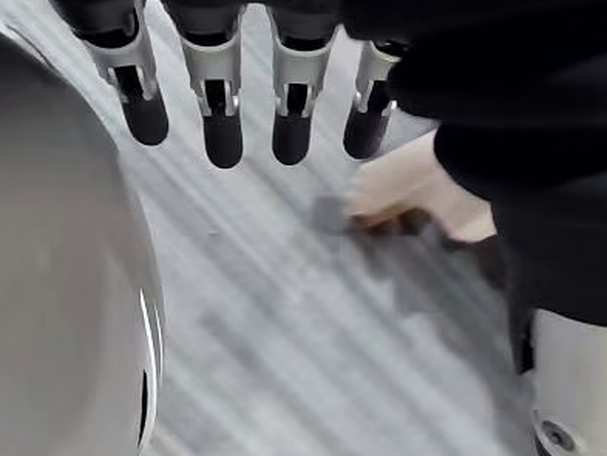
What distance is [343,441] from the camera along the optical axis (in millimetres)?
607

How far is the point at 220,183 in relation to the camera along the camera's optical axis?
614 millimetres

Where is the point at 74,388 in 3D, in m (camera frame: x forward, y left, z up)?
(0.138, 0.067, -0.047)

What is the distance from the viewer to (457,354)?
716mm

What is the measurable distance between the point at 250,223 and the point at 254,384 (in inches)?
8.01

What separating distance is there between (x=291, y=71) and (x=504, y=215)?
0.103m

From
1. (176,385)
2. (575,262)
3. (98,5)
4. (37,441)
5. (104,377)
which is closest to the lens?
(575,262)

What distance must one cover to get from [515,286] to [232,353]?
533mm

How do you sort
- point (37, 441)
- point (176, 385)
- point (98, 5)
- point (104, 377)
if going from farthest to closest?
point (176, 385)
point (104, 377)
point (37, 441)
point (98, 5)

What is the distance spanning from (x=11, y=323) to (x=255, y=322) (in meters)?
0.487

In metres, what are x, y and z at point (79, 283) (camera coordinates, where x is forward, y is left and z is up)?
(0.142, 0.068, -0.017)

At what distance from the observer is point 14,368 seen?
0.380 ft

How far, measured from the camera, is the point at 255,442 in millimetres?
561

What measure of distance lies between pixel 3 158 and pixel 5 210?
0.014 metres

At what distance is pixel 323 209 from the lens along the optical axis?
67.3 cm

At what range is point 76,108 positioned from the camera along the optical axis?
6.11 inches

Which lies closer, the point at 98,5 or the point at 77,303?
the point at 98,5

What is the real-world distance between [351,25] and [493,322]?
2.553 feet

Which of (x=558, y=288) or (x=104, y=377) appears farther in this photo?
(x=104, y=377)

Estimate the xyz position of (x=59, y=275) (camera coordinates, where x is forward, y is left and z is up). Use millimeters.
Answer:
(132, 69, -14)

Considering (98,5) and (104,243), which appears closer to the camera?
(98,5)

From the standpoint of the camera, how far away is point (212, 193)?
0.606 meters

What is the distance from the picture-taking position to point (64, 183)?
13.9cm
